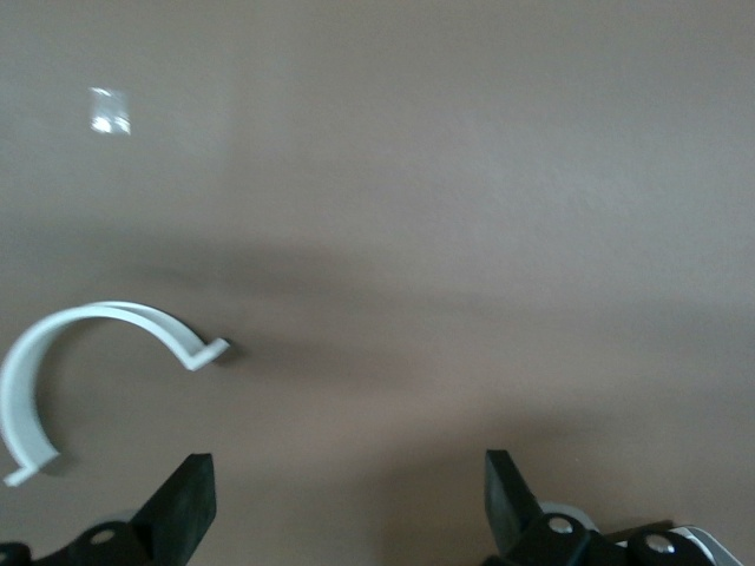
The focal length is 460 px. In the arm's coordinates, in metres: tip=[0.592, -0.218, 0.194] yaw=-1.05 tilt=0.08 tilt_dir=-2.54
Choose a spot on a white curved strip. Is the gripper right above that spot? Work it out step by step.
White curved strip: pixel (20, 379)
Spot straight below the gripper: (366, 324)
Offset right in the picture ≈ -0.268 m
Offset up in the picture ≈ -0.033 m
Picture right, in the arm's axes = (cos(yaw), sin(yaw)) = (cos(-1.05), sin(-1.05)) = (0.498, -0.867)
Picture up, in the arm's axes = (-sin(yaw), cos(yaw)) = (0.867, 0.498)
Move = offset right × picture right + offset up × picture up = -0.268 × (0.498, -0.867) + (-0.033) × (0.867, 0.498) = (-0.162, 0.216) m
New position = tip + move = (0.592, -0.218) + (-0.162, 0.216) = (0.430, -0.002) m
Distance to move = √((-0.162)² + 0.216²) = 0.270 m
Lined up (within 0.02 m)? 0.270 ≥ 0.02, so no
